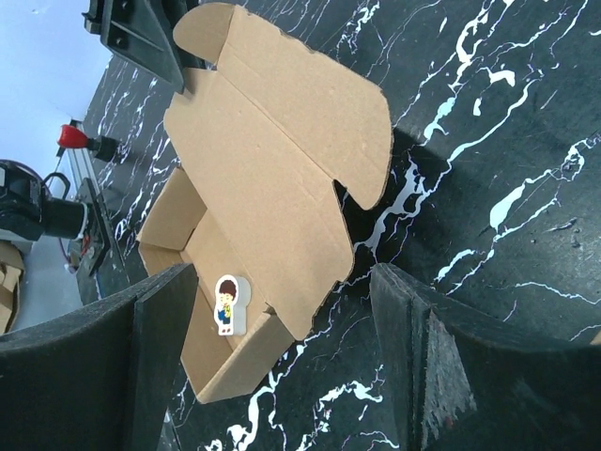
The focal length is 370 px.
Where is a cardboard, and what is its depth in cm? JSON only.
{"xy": [264, 129], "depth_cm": 23.9}
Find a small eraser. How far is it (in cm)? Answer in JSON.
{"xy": [232, 288], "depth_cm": 31.0}
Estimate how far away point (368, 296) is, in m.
0.24
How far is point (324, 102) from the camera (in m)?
0.20
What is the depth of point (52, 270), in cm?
71.4
